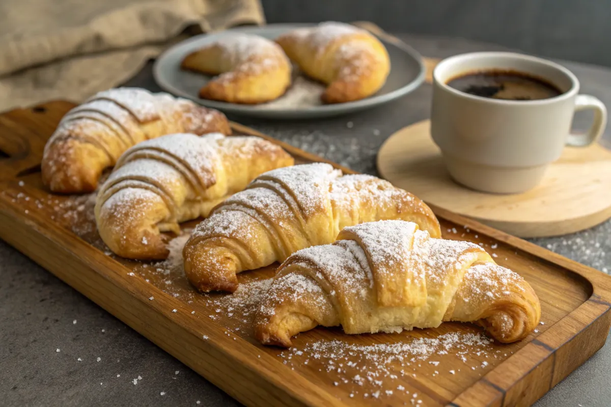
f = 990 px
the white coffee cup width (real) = 8.2 centimetres
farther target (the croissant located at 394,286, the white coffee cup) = The white coffee cup
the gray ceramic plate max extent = 20.7 centimetres
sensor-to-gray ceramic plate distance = 77.0 centimetres
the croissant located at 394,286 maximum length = 12.3 centimetres
